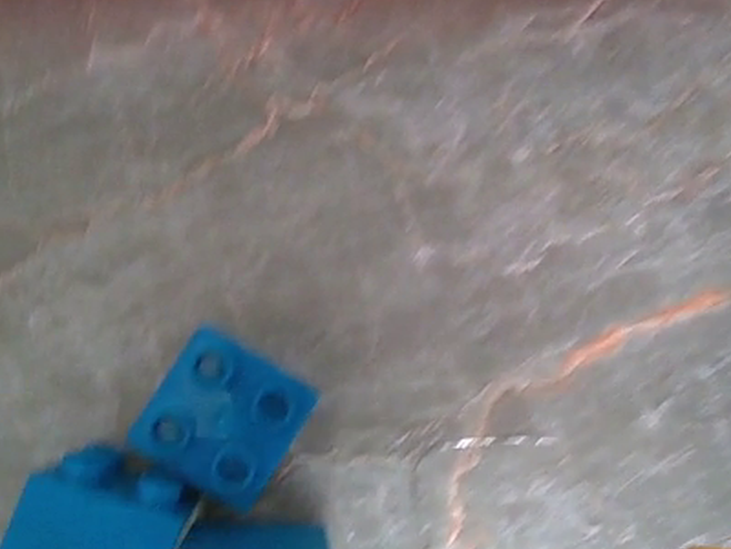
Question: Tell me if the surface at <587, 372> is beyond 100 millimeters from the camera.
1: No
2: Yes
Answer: 2

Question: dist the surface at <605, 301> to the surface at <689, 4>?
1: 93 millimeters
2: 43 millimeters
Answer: 1

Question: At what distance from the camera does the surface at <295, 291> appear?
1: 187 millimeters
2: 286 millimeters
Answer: 1

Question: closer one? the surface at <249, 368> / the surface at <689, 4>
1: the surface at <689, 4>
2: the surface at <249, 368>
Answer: 2

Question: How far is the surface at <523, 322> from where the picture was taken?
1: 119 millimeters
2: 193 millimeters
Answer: 2

